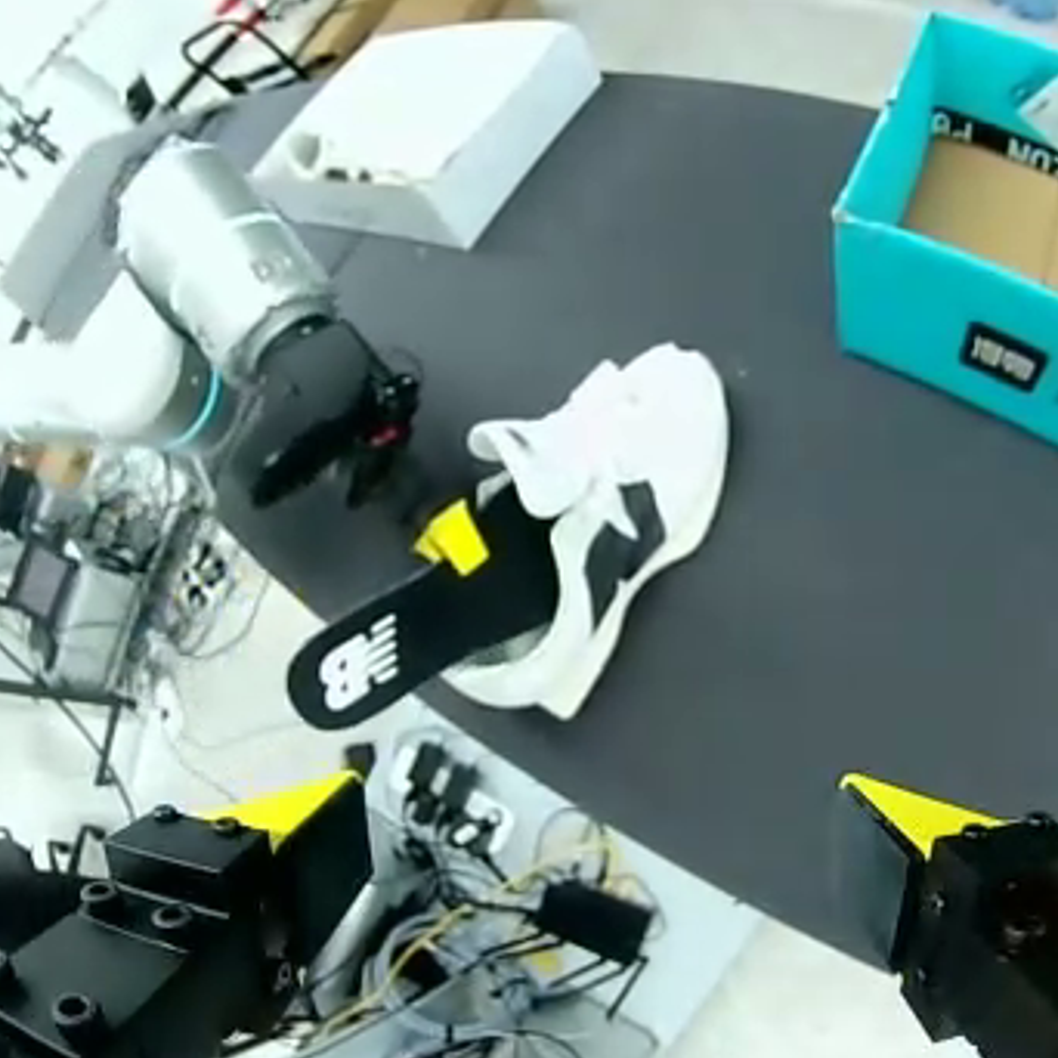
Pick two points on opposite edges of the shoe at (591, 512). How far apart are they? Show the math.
True span ~ 24.8 cm
Endpoints: (571, 716), (607, 362)
Apparent span = sqrt((607 - 571)**2 + (716 - 362)**2) = 356 px
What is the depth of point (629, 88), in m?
0.623
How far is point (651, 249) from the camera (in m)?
0.554
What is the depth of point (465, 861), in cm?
112.9
